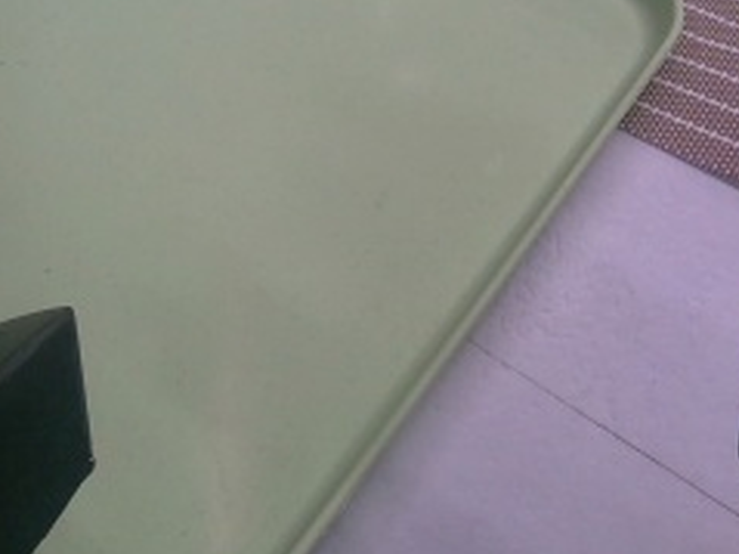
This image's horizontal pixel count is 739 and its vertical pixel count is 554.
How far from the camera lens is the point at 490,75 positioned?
226 millimetres

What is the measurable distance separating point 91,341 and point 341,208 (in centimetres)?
8.2

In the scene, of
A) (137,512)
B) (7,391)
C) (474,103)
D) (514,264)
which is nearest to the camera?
(7,391)

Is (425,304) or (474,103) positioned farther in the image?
(474,103)

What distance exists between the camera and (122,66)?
23.8 cm

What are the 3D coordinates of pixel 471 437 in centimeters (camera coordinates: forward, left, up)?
(17.3, -2.6, -4.1)

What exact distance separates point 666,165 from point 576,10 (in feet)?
0.221

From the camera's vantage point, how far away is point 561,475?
16.8cm

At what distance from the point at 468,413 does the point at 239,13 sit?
167mm

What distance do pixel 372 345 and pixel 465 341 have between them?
0.084 feet

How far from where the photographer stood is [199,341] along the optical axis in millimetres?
186

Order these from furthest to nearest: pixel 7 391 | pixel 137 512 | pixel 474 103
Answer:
pixel 474 103 → pixel 137 512 → pixel 7 391

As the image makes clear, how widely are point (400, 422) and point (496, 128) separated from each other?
102mm

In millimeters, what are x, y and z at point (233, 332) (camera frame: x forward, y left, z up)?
(186, 38, -16)

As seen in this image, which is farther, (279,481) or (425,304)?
(425,304)

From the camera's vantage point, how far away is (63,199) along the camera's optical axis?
21.1 centimetres

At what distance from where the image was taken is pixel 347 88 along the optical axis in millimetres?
227

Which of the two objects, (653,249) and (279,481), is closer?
(279,481)

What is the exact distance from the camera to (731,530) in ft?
0.526

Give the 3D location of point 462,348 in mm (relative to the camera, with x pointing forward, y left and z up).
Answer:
(184, -25, -19)

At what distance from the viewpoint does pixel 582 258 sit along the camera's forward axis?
7.71 inches

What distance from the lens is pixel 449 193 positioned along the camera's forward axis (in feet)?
0.674
